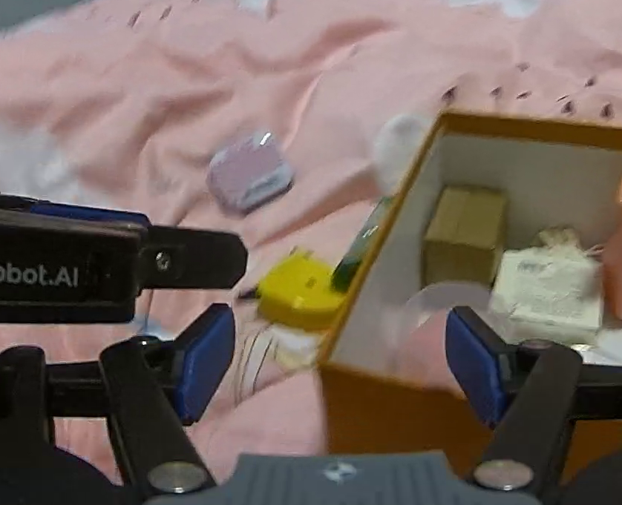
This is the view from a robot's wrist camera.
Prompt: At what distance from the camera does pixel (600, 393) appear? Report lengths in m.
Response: Approx. 0.085 m

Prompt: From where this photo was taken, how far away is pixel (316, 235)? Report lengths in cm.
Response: Approx. 39.1 cm

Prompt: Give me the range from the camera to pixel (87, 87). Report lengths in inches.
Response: Approx. 15.7 in

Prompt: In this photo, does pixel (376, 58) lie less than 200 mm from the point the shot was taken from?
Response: No

